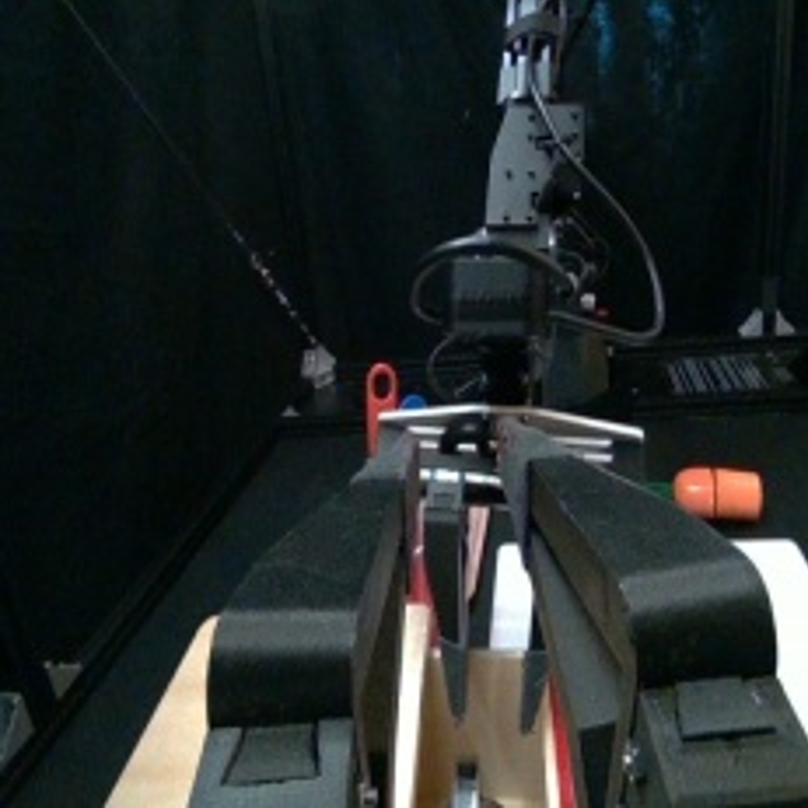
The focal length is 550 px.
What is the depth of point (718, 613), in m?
0.072
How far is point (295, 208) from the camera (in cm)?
89.7
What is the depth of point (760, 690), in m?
0.071
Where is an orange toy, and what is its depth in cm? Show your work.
Location: (718, 491)
Edges: (673, 493), (760, 493)
Size in the image = 760 − 673 = 87 px
Physical size ≈ 7.8 cm
Distance from the camera = focal length × physical size / size in the image = 550 × 7.8 / 87 = 49.3 cm
